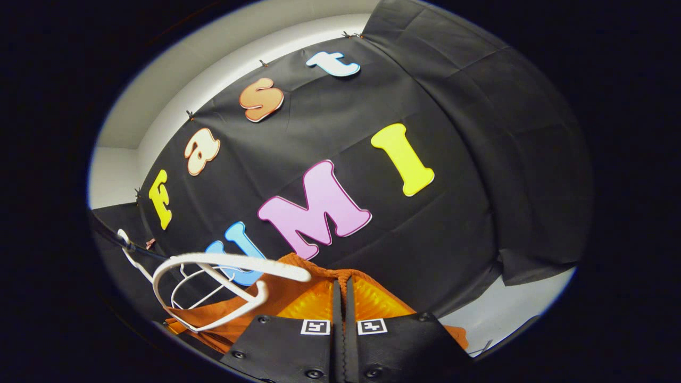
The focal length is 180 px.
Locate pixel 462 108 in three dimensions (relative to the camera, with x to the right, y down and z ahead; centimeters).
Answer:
(52.6, -43.4, 50.6)

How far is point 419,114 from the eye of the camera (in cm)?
58.7

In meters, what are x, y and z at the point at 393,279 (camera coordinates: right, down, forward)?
(0.208, 0.386, 0.593)

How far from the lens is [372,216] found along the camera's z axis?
1.921ft

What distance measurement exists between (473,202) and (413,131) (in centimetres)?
44.9

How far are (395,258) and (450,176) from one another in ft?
1.429

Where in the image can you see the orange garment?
(287, 295)

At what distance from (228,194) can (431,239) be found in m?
0.841

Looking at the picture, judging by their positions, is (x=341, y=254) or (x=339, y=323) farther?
(x=341, y=254)

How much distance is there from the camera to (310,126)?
580mm

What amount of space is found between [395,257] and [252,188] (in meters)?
0.617

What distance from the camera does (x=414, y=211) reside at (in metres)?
0.592

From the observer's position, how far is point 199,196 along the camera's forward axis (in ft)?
1.864

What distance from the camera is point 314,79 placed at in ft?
1.895

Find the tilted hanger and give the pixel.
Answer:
(223, 290)

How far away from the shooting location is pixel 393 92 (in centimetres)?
58.4

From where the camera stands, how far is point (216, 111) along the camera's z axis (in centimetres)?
57.4

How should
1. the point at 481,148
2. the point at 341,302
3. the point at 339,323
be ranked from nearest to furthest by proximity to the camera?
the point at 339,323 < the point at 341,302 < the point at 481,148

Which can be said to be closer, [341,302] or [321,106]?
[341,302]
